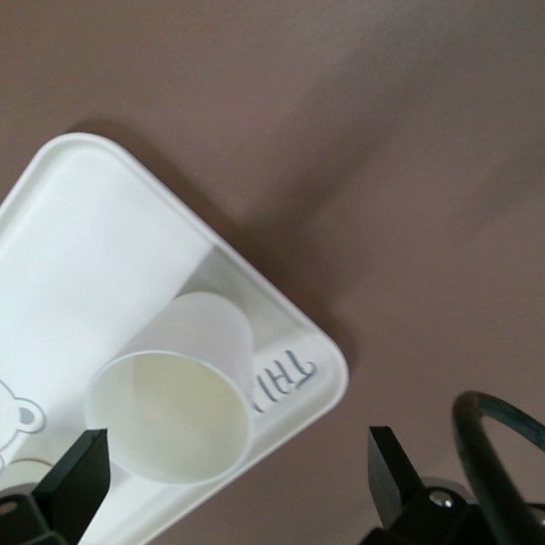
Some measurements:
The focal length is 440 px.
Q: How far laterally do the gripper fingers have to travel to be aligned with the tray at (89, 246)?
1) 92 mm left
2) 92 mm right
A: 1) 92 mm left
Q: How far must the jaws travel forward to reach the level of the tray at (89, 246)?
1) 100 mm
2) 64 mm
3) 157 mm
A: 1) 100 mm
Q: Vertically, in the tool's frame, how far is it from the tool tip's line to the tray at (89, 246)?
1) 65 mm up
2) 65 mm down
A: 1) 65 mm up
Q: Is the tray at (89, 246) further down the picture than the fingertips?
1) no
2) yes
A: 1) no
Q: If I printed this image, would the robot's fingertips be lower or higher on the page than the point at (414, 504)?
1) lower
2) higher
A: 2) higher
